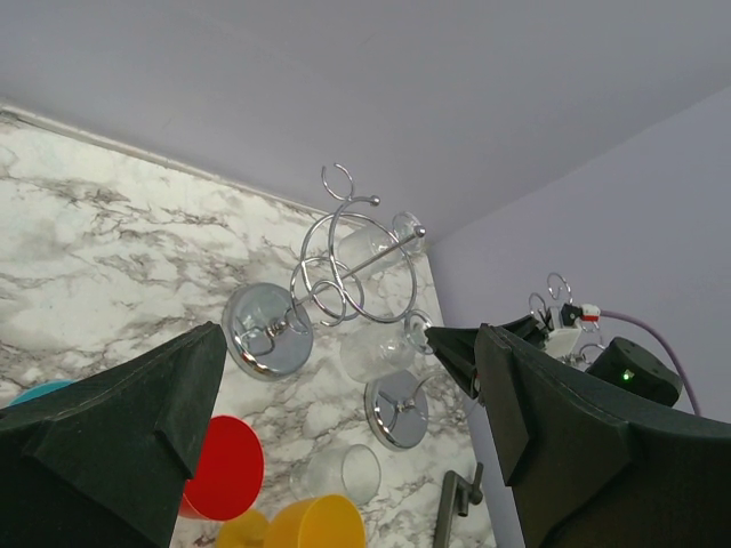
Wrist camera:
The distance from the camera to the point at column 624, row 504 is 6.7 centimeters.
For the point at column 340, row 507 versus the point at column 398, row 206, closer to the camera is the point at column 340, row 507.
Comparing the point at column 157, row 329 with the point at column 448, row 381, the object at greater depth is the point at column 448, row 381.
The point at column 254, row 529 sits 53.8 centimeters from the camera.
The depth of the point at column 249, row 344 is 62.2 centimeters.
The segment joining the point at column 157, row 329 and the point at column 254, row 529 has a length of 27.1 centimeters.
